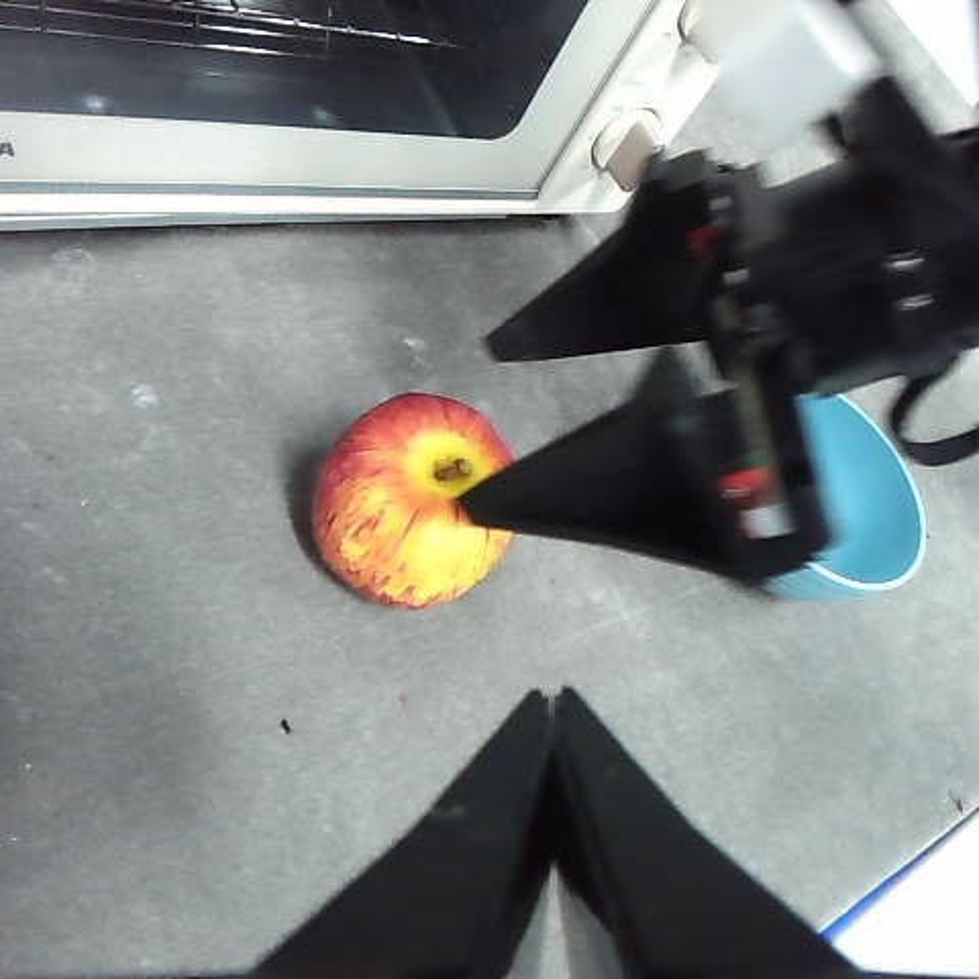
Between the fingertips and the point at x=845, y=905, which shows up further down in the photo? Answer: The point at x=845, y=905 is further down in the photo.
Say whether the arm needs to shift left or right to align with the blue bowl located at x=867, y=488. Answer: Right, I think.
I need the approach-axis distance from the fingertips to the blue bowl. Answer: It's 13.6 inches.
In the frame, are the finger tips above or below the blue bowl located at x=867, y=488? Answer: In the frame, the finger tips are below the blue bowl located at x=867, y=488.
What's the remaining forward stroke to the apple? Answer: 7.2 inches or so.
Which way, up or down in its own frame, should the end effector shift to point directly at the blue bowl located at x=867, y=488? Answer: Move the gripper down.
